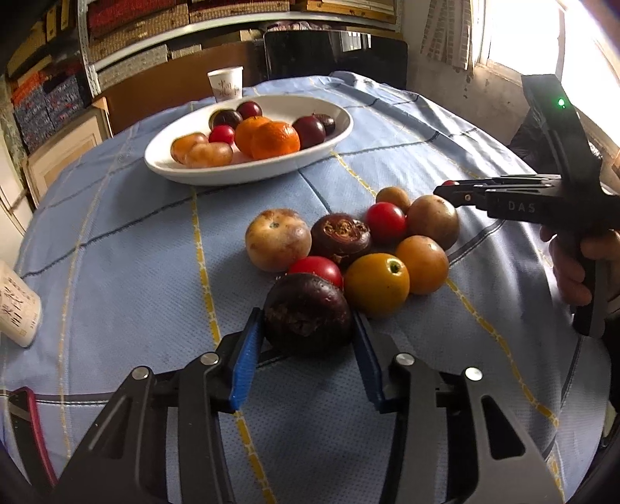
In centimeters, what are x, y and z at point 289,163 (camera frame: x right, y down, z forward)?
(-1.5, -7.7, 18.9)

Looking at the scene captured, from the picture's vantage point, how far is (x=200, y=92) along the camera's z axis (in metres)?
0.915

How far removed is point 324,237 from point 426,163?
200 mm

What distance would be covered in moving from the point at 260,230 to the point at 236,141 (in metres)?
0.136

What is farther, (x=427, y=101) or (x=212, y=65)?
(x=212, y=65)

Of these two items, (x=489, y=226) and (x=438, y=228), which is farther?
(x=489, y=226)

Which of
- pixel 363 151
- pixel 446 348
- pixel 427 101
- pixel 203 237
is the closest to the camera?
pixel 446 348

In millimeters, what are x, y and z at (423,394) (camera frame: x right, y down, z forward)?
(35, 41, 56)

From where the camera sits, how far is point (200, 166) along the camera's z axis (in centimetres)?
18.9

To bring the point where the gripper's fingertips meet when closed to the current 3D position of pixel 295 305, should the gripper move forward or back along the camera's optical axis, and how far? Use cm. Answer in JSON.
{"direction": "back", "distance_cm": 2.9}

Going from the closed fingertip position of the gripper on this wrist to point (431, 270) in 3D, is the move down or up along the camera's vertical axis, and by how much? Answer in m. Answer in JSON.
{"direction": "up", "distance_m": 0.026}

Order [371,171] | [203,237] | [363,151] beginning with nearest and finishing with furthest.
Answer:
[203,237] < [371,171] < [363,151]

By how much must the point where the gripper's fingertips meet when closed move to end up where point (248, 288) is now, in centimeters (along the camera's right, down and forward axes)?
(-3.7, -1.4, 1.9)

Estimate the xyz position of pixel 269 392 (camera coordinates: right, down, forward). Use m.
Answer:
(-0.019, 0.071, 0.109)

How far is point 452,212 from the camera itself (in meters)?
0.148

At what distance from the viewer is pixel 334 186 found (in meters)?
0.214

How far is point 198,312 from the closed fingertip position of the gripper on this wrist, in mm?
69

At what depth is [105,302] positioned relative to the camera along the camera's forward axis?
13.7 centimetres

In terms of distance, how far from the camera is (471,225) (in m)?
0.186

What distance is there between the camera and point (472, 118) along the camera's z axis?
1.025 m

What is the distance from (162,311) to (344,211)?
15.9 cm

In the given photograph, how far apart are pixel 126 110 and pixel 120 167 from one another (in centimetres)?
97.4

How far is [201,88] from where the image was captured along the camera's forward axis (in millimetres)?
901

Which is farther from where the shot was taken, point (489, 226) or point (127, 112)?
point (127, 112)

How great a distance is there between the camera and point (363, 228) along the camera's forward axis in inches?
6.06

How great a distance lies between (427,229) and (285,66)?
4.107ft

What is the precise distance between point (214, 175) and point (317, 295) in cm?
13.6
